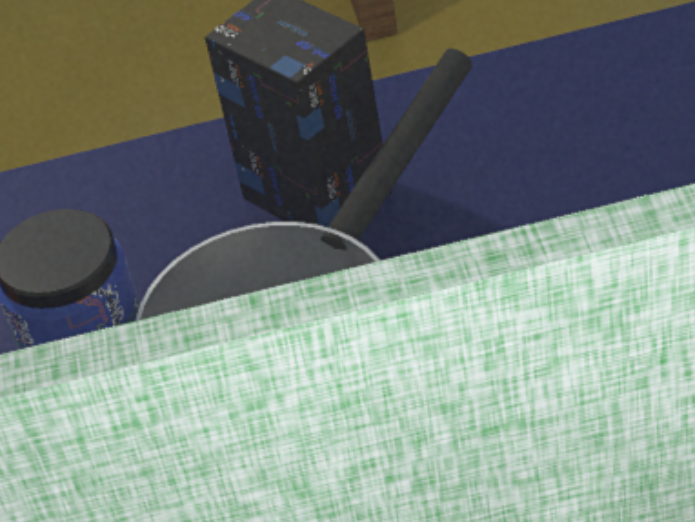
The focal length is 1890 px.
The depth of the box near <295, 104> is 1.3 m.
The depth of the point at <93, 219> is 1.2 m.
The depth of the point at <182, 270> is 1.3 m.
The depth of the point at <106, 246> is 1.2 m.
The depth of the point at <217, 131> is 1.5 m.
